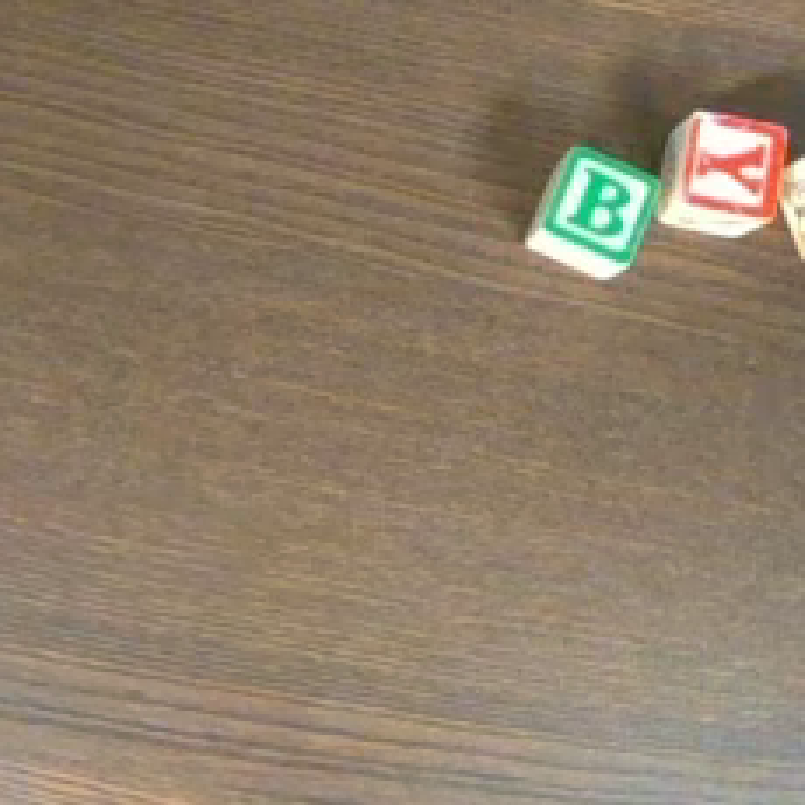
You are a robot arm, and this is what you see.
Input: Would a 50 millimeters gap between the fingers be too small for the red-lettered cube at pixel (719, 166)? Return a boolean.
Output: false
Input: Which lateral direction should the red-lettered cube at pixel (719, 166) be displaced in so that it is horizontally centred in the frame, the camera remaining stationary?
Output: left
